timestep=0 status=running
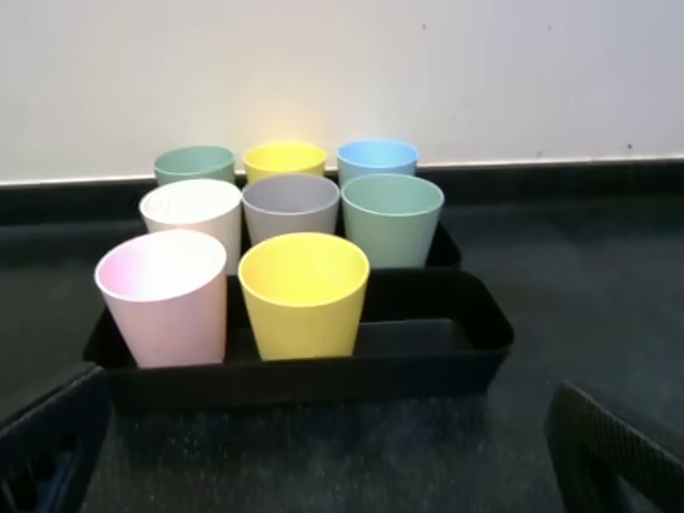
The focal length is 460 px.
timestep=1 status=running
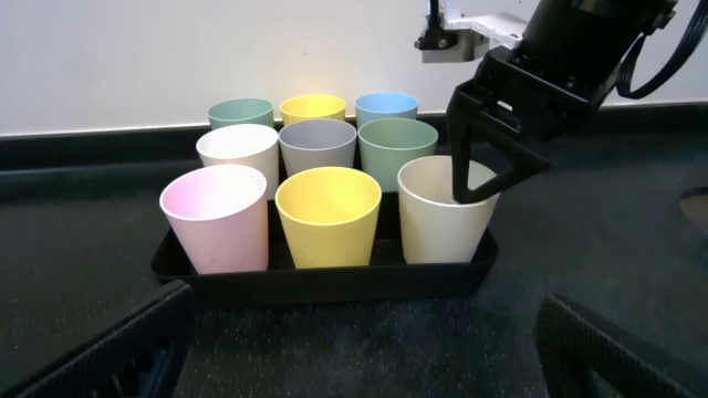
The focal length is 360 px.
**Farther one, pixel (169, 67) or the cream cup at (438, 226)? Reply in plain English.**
Pixel (169, 67) is further away.

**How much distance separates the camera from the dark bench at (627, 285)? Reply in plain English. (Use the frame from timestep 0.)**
It's roughly 407 millimetres from the lens.

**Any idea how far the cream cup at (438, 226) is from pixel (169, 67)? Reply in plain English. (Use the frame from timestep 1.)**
Roughly 368 millimetres.

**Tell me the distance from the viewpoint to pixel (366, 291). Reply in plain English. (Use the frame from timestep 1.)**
280 millimetres, roughly.

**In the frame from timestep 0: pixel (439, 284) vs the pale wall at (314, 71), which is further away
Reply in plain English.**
The pale wall at (314, 71) is further away.

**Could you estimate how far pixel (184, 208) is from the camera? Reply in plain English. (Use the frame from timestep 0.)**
Maybe 363 millimetres.

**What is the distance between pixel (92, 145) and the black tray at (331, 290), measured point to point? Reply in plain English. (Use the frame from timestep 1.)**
Approximately 387 millimetres.

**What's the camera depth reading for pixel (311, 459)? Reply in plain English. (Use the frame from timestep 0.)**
Looks like 258 millimetres.

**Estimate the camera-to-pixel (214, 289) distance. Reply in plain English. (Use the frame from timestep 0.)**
I'd say 266 millimetres.

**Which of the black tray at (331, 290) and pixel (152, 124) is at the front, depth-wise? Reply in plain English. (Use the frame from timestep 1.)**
The black tray at (331, 290) is the nearer one.

